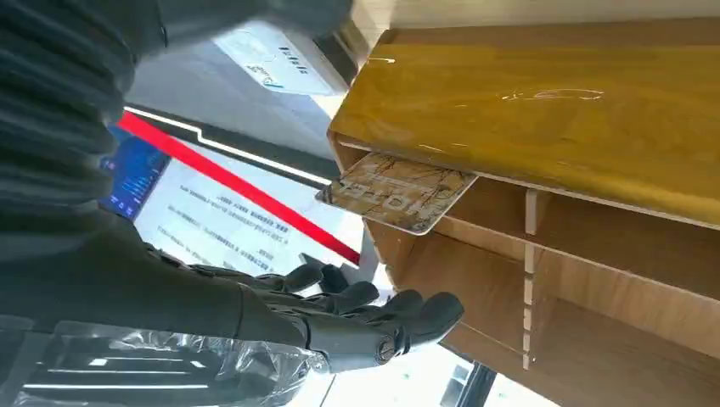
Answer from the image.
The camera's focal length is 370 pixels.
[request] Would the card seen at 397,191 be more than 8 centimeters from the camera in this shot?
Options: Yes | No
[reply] Yes
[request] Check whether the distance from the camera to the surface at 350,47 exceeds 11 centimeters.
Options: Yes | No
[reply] Yes
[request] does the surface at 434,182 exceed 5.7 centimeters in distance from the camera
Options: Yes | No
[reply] Yes
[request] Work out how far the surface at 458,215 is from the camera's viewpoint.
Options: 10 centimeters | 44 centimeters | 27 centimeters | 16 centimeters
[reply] 16 centimeters
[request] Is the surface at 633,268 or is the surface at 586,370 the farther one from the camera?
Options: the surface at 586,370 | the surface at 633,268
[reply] the surface at 586,370
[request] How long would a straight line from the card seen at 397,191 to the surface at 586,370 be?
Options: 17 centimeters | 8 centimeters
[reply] 17 centimeters
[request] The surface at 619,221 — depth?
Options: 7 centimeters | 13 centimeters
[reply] 13 centimeters
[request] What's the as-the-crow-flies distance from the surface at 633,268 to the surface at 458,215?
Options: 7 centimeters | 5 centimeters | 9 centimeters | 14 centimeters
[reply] 7 centimeters
